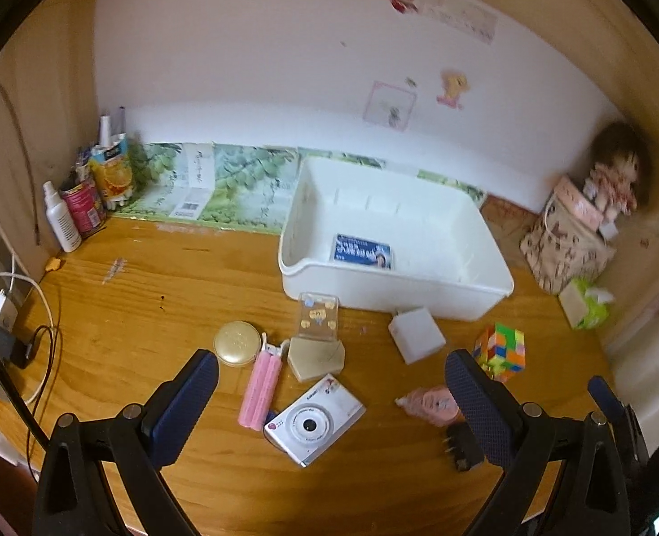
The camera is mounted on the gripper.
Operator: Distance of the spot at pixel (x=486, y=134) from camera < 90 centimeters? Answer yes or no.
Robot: Yes
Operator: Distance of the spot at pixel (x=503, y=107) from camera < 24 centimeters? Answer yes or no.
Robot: No
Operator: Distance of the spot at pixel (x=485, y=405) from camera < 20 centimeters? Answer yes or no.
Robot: Yes
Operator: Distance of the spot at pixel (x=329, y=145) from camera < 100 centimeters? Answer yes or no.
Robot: Yes
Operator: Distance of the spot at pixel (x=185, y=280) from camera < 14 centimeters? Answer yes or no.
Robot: No
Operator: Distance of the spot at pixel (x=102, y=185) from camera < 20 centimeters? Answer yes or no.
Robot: No
